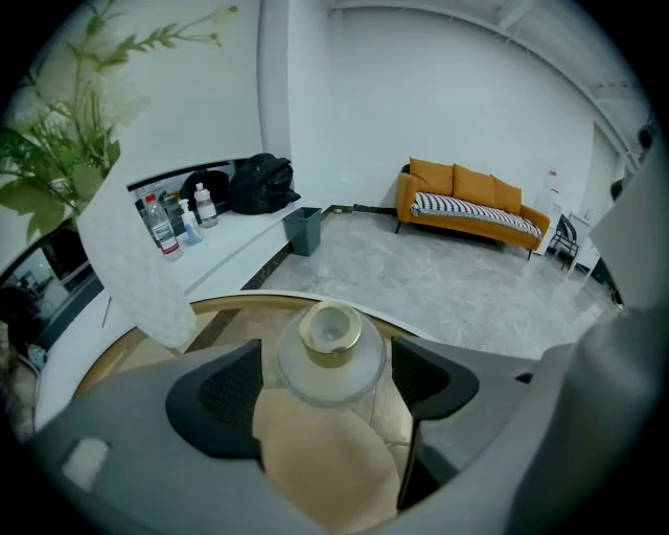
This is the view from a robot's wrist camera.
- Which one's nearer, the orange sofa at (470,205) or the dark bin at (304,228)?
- the dark bin
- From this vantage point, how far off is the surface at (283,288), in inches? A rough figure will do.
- 35 inches
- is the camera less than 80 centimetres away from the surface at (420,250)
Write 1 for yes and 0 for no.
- 0
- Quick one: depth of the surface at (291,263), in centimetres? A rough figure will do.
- 108 centimetres
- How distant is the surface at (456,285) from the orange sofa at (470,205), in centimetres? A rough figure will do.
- 94 centimetres
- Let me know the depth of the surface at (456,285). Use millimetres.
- 881 millimetres
